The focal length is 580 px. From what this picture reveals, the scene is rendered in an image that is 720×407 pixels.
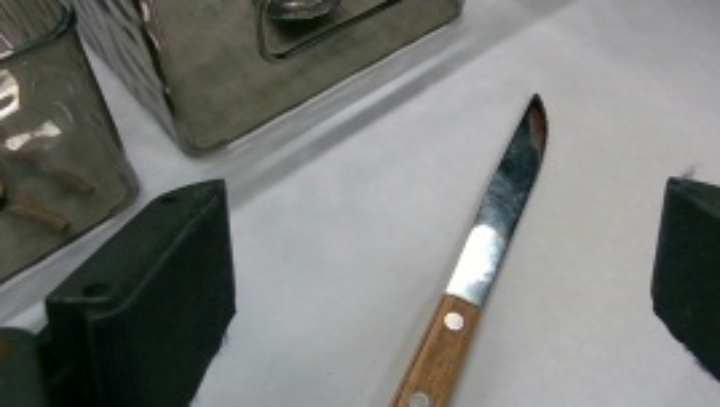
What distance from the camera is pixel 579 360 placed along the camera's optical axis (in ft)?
0.596

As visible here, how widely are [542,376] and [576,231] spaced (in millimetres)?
58

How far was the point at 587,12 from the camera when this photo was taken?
11.21 inches

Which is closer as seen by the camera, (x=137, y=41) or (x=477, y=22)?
(x=137, y=41)

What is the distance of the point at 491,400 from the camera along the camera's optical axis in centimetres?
17.4

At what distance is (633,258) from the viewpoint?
203 mm

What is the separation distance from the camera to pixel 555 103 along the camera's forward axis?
247mm

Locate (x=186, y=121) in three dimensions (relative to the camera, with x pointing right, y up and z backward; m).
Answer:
(-0.060, 0.029, -0.207)

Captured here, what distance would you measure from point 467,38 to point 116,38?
0.495 feet

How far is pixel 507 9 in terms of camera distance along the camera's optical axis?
0.283m

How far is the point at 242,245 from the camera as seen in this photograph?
0.666ft

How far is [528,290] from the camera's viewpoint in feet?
0.640

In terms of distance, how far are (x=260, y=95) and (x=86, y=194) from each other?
67 millimetres

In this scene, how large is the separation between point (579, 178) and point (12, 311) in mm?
201

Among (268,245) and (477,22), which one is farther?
(477,22)

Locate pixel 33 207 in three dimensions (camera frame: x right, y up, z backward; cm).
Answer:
(-9.6, -0.1, -17.8)

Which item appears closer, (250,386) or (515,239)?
(250,386)

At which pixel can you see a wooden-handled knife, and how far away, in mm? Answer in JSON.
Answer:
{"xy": [475, 293], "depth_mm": 188}
